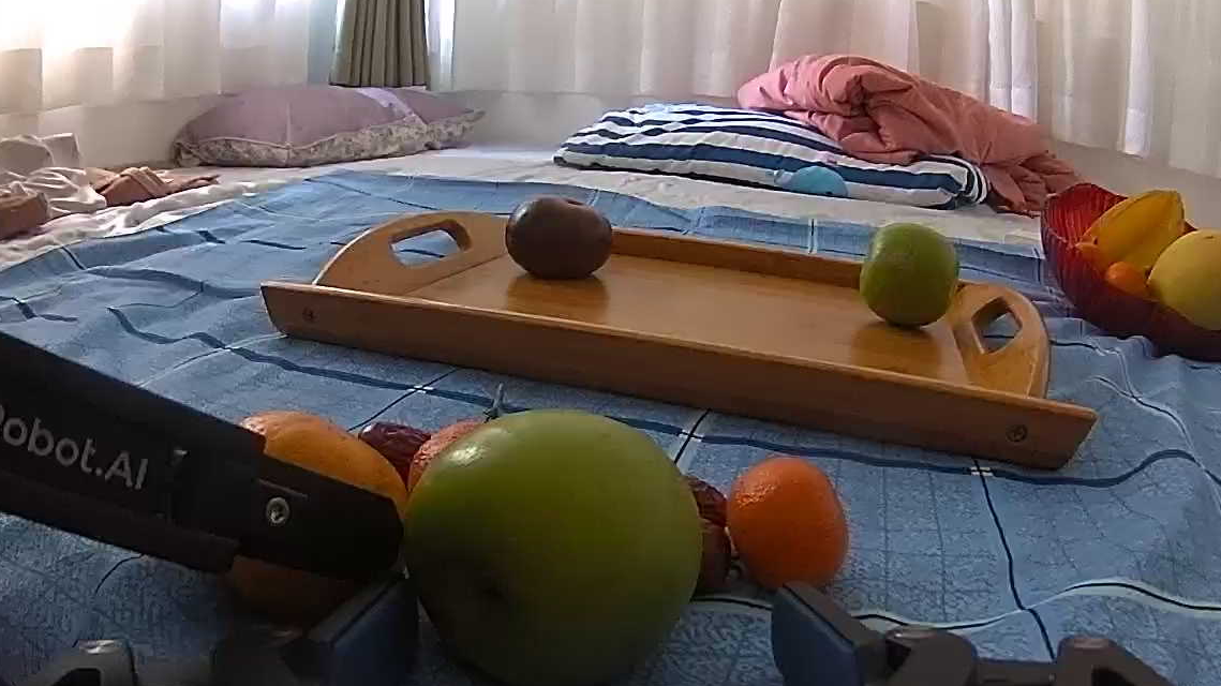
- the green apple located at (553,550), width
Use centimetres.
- My estimate is 5.3 cm.
